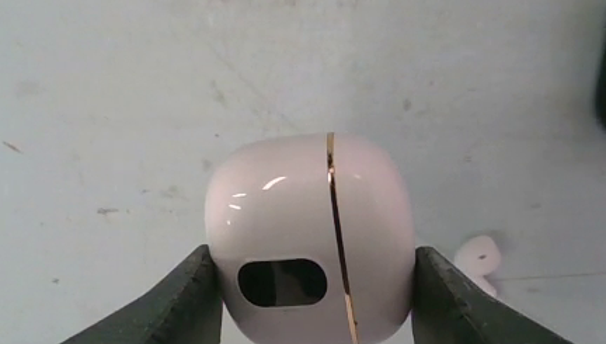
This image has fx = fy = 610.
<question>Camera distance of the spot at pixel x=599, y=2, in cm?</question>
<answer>The camera is 21.6 centimetres from the spot at pixel x=599, y=2.</answer>
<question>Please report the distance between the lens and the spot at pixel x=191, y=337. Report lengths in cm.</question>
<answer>Roughly 10.3 centimetres from the viewpoint.</answer>
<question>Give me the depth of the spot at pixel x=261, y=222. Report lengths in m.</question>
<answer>The spot at pixel x=261, y=222 sits about 0.124 metres away.</answer>
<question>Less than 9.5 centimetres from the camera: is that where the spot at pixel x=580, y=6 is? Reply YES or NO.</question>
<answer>NO.</answer>
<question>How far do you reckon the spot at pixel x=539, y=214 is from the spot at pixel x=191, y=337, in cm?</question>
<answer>Around 18.0 centimetres, point to point.</answer>
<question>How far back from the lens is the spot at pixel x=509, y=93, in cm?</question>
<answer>Around 22.5 centimetres.</answer>
